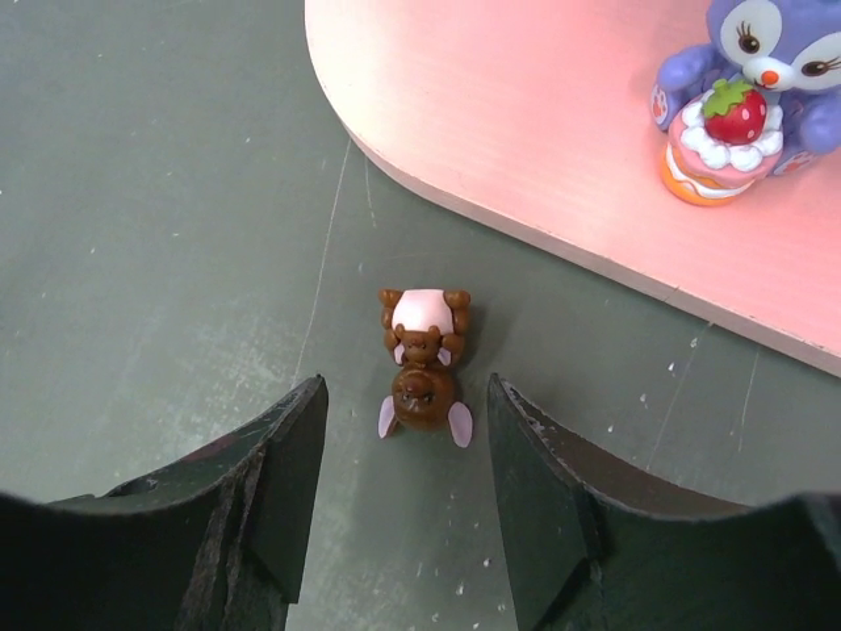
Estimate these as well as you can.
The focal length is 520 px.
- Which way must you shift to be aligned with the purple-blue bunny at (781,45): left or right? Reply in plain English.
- In the photo, the purple-blue bunny at (781,45) is found to the right of the gripper.
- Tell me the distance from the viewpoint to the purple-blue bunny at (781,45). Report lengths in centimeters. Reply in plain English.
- Along the camera's viewing axis, the purple-blue bunny at (781,45) is 10.8 centimetres out.
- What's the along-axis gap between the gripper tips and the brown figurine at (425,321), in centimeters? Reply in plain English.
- The approach depth from the fingertips to the brown figurine at (425,321) is about 1.9 centimetres.
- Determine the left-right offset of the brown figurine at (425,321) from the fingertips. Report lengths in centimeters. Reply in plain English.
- Measured left/right from the fingertips, the brown figurine at (425,321) sits 0.5 centimetres right.
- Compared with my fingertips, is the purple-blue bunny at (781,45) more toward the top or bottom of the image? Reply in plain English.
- The purple-blue bunny at (781,45) is closer to the top edge than the fingertips.
